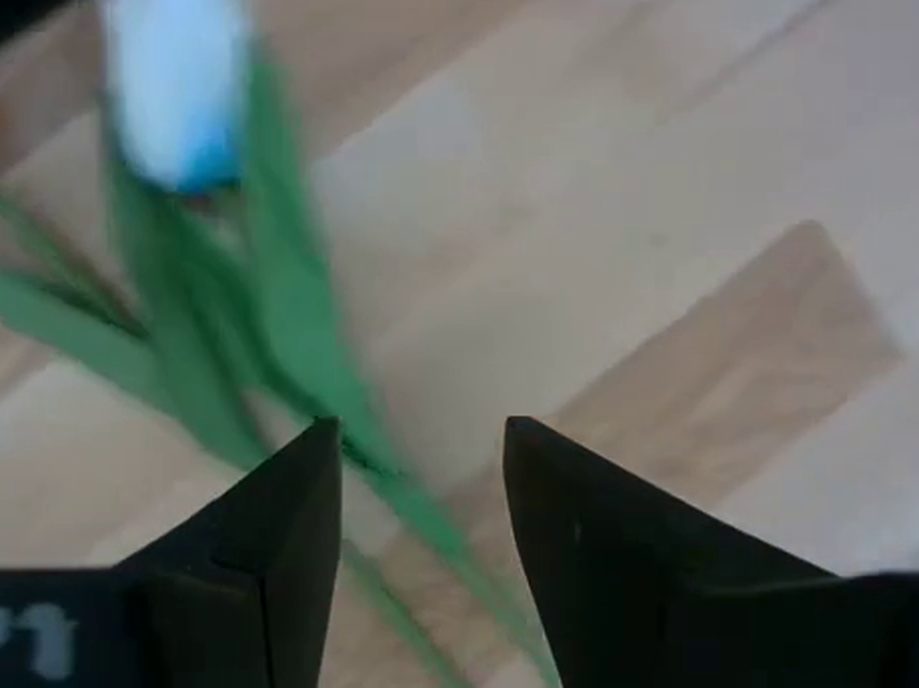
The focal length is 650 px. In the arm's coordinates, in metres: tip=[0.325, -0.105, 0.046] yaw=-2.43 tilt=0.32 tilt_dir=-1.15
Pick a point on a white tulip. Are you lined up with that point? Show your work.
White tulip: pixel (177, 17)
Going straight down, the gripper lands at: (392, 401)
Offset right in the image ≈ -0.047 m
Offset up in the image ≈ 0.084 m
Image right, in the arm's axes = (cos(yaw), sin(yaw)) = (cos(-2.43), sin(-2.43)) = (-0.757, -0.653)
Image up, in the arm's axes = (-sin(yaw), cos(yaw)) = (0.653, -0.757)
Move = offset right × image right + offset up × image up = -0.047 × (-0.757, -0.653) + 0.084 × (0.653, -0.757) = (0.090, -0.033) m
New position = tip + move = (0.325, -0.105) + (0.090, -0.033) = (0.415, -0.138) m
Length of the move = √(0.090² + (-0.033)²) = 0.096 m
Lined up (within 0.02 m)? 0.096 ≥ 0.02, so no
